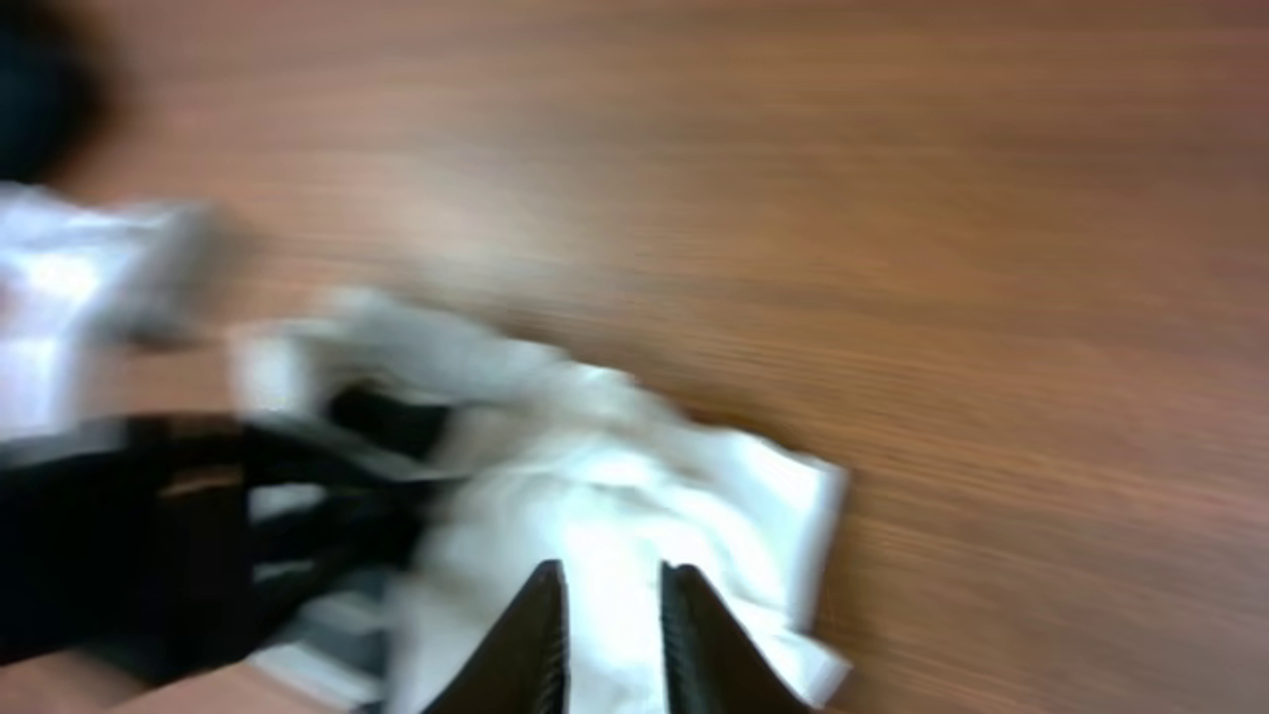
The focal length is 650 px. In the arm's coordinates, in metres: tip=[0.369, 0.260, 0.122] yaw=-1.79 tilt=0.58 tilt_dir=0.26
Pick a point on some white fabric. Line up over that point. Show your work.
White fabric: pixel (615, 488)
Spot straight below the gripper: (742, 487)
Gap right in the picture ≈ -0.047 m
Gap up in the picture ≈ -0.002 m
Picture right, in the arm's axes = (cos(yaw), sin(yaw)) = (cos(-1.79), sin(-1.79)) = (-0.217, -0.976)
Picture up, in the arm's axes = (-sin(yaw), cos(yaw)) = (0.976, -0.217)
Move = gap right × picture right + gap up × picture up = -0.047 × (-0.217, -0.976) + (-0.002) × (0.976, -0.217) = (0.008, 0.046) m
New position = tip + move = (0.369, 0.260) + (0.008, 0.046) = (0.377, 0.306) m
Length of the move = √(0.008² + 0.046²) = 0.047 m
Already lined up (within 0.02 m)? 0.047 ≥ 0.02, so no
